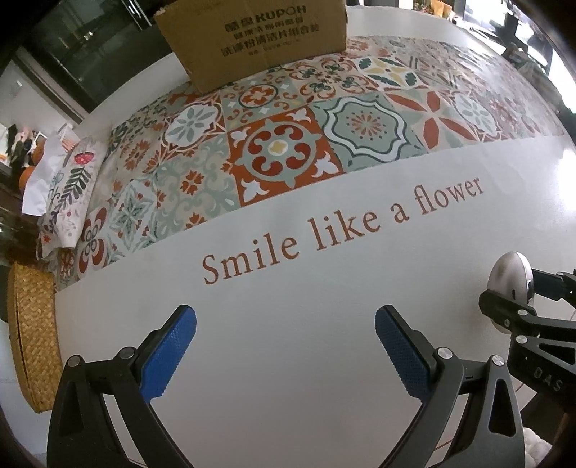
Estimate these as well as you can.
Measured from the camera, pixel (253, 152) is 19.9 cm away.
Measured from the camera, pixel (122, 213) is 21.7 cm away.
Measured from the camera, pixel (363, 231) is 16.1 cm away.
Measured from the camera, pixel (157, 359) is 6.9 cm away.
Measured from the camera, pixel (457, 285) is 13.5 cm away.
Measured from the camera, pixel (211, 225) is 18.5 cm away.
